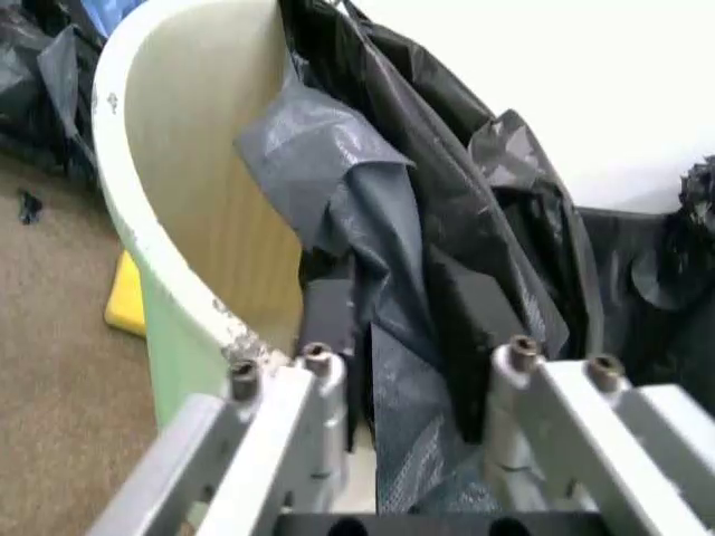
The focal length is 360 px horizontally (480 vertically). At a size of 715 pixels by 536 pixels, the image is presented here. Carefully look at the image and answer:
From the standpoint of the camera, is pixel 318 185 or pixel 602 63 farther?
pixel 602 63

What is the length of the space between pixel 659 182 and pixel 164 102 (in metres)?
0.461

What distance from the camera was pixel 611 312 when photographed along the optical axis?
37.2 cm

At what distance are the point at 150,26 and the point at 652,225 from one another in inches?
17.44

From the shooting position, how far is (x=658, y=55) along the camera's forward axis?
1.275ft

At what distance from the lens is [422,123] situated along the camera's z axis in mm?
137

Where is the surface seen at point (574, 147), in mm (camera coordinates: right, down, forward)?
(264, -110, 427)

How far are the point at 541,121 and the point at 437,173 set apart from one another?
402 mm

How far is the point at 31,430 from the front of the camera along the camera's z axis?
1.255 feet

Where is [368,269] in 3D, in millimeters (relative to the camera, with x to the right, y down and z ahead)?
(5, 0, 115)

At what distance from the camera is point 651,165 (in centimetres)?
38.2

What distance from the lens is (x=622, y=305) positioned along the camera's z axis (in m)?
0.367

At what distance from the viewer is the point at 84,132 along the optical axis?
0.497 meters

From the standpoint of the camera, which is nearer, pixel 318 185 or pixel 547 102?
pixel 318 185

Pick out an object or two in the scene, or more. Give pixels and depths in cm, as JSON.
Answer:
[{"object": "garbage bag", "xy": [379, 245], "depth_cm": 11.6}]

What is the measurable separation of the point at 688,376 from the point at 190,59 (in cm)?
43.0

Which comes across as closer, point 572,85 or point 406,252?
point 406,252

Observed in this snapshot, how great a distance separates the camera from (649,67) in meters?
0.392
